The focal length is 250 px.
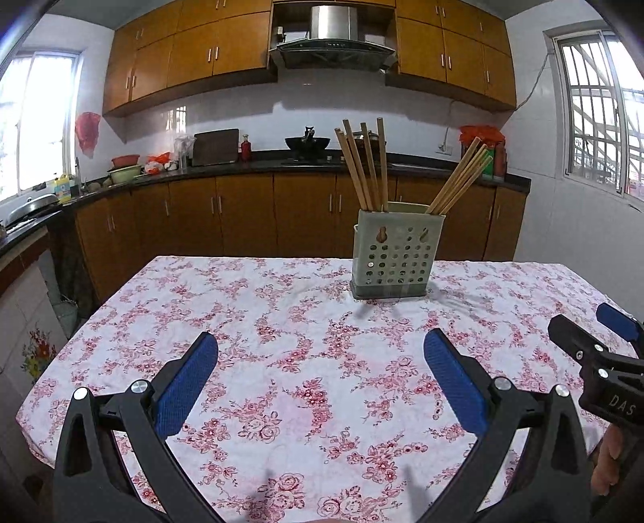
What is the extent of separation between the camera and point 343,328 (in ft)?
1.045

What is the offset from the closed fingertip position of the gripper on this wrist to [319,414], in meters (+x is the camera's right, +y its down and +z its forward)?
(-0.001, 0.108, 0.070)

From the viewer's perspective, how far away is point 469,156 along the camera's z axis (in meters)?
0.249

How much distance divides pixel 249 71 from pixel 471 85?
1630 millimetres

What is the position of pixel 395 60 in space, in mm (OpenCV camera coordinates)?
(522, -1410, 1264)

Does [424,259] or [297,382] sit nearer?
[297,382]

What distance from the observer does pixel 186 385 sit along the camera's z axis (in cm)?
7.7

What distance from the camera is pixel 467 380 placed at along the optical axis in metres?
0.070

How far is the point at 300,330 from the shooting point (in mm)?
313

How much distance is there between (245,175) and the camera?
1389 mm

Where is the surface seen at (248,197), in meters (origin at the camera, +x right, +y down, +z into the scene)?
(-0.448, -0.394, 1.445)

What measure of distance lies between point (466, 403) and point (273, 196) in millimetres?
1487

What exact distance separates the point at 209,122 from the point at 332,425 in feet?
7.339

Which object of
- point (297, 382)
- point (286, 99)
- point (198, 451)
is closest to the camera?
point (198, 451)

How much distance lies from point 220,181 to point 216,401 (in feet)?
4.760

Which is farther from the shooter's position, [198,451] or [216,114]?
[216,114]

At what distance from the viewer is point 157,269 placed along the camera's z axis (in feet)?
1.473

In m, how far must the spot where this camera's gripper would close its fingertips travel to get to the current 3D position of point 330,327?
0.199

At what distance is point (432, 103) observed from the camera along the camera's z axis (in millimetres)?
1652

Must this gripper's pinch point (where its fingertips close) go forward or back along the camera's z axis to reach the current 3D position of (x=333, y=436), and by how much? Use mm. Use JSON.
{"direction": "forward", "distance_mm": 48}

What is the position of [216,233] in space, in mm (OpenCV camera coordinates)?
(-692, -187, 1534)

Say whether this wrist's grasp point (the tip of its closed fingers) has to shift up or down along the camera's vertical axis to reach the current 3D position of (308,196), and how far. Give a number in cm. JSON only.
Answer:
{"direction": "up", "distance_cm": 42.5}

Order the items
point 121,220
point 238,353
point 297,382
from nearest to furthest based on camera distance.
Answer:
point 297,382
point 238,353
point 121,220

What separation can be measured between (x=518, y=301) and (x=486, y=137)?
1.884 metres

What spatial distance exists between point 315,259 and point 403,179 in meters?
1.151

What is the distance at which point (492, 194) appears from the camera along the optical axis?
1.422m
